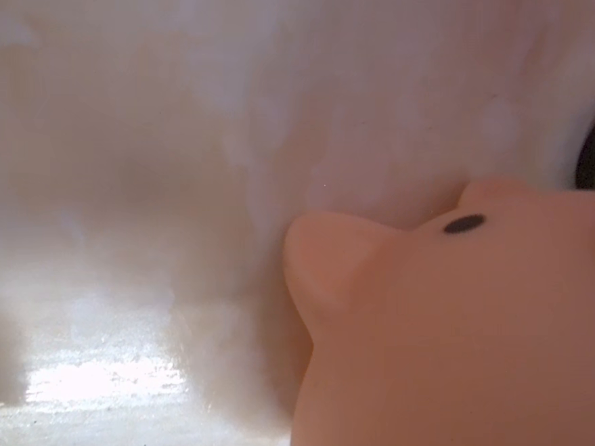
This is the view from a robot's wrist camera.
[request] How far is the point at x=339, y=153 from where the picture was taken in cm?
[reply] 12.2
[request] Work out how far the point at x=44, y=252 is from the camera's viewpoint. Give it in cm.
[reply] 8.4
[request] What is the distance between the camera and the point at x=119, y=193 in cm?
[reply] 9.1
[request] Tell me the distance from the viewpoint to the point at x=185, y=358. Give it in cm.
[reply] 11.4
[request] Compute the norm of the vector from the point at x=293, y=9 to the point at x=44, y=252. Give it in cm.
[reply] 7.1
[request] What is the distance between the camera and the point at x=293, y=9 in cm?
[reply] 10.3
